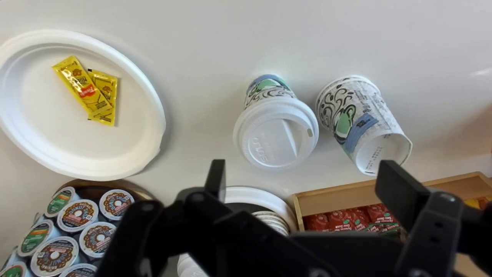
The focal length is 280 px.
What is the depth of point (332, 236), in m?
0.10
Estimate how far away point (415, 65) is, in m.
0.38
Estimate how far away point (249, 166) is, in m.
0.47
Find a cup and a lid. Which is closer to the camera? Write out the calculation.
Cup: at (354, 114), depth ~ 32.8 cm
Lid: at (275, 135), depth ~ 28.7 cm
Compare the depths: 28.7 < 32.8
Closer to the camera: lid
